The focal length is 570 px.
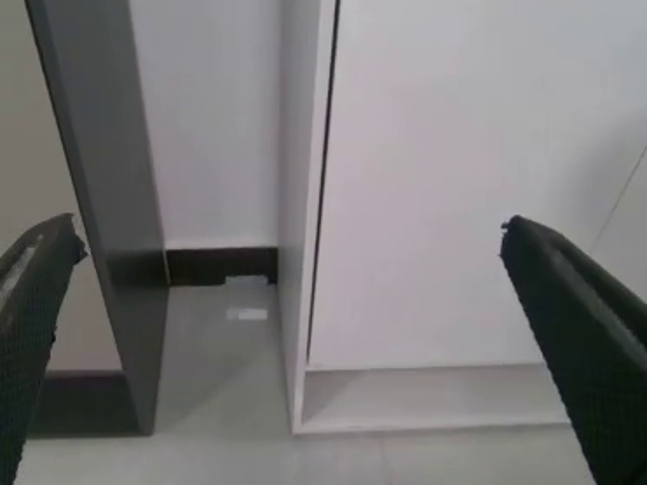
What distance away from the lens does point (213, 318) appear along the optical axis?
2.200ft

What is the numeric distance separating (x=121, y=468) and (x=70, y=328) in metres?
0.18

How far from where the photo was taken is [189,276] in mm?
703

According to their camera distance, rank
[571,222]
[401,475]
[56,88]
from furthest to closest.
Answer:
[401,475] > [571,222] > [56,88]

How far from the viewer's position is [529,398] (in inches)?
24.22

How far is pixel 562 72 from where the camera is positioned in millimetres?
336

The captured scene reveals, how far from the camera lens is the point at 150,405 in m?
0.56

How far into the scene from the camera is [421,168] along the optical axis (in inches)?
14.50

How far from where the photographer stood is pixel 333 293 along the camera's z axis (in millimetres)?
438

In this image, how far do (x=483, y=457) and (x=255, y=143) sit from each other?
395 mm

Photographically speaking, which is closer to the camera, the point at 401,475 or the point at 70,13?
the point at 70,13

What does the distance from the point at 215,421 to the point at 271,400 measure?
0.209ft

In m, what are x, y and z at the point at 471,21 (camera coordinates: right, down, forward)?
(0.075, -0.113, 0.308)

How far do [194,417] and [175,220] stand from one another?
0.740ft

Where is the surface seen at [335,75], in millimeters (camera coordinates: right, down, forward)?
(6, -91, 319)

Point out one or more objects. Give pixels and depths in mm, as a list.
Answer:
- white cabinet (494, 142): 361 mm

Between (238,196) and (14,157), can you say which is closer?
(14,157)

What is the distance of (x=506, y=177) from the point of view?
38.2 cm
